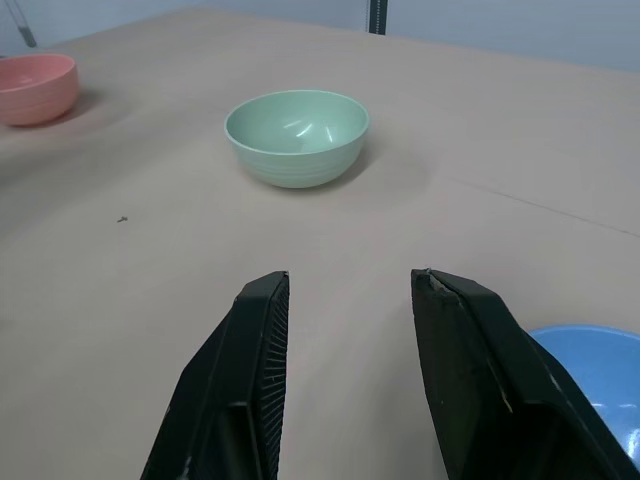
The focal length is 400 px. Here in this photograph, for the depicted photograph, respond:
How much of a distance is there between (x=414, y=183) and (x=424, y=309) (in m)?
0.303

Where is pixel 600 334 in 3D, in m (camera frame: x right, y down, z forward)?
(0.151, 0.050, 0.202)

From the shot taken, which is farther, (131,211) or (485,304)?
(131,211)

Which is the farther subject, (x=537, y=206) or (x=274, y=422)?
(x=537, y=206)

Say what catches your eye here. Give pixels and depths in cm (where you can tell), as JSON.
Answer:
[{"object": "green bowl", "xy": [297, 135], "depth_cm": 41.2}, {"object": "blue bowl", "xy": [598, 376]}]

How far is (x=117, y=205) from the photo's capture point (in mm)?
358

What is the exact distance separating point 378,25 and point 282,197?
29.85 inches

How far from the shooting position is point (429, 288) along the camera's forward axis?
86 millimetres

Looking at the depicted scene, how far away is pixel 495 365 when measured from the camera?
2.34 inches

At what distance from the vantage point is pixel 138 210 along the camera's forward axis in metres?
0.352

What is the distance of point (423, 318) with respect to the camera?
0.297 ft

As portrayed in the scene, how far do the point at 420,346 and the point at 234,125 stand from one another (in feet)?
1.002

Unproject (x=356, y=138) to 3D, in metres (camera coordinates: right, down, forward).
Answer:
(0.036, -0.083, 0.326)

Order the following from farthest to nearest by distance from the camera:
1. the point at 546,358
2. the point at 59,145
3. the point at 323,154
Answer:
the point at 59,145 > the point at 323,154 > the point at 546,358

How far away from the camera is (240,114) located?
0.364 m

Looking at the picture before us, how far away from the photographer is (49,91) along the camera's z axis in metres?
0.446

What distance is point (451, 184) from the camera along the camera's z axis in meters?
0.375

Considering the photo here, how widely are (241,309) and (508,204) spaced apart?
34.2cm
